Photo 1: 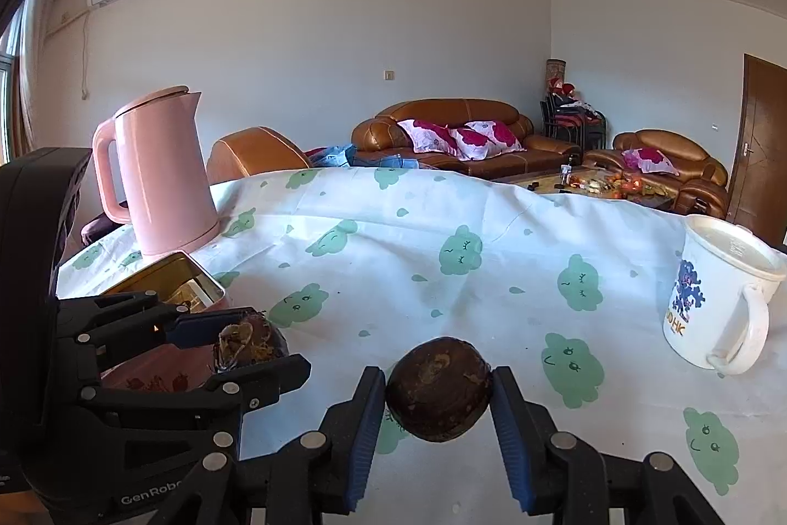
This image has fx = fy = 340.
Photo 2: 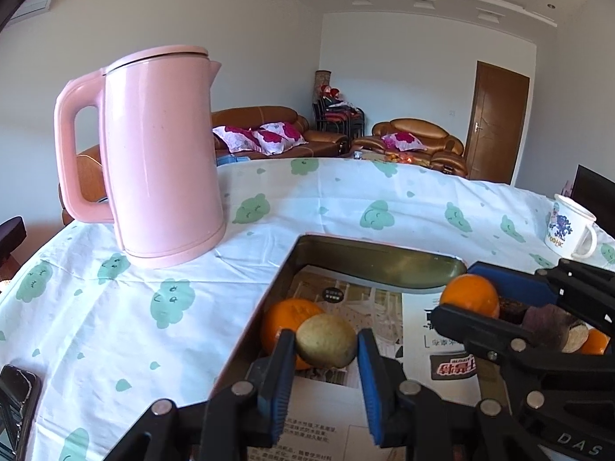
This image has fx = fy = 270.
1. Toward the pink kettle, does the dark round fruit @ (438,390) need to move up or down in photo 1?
Up.
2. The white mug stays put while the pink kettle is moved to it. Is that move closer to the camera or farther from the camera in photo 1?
Closer.
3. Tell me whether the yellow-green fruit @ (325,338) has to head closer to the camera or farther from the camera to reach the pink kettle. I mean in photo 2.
Farther.
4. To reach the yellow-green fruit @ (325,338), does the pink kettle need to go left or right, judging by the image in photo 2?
Right.
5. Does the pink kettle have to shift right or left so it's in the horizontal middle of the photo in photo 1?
Right.
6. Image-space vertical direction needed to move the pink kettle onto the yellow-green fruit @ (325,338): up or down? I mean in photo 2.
Down.
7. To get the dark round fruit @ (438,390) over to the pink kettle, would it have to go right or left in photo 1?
Left.
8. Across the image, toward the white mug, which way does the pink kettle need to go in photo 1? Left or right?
Right.
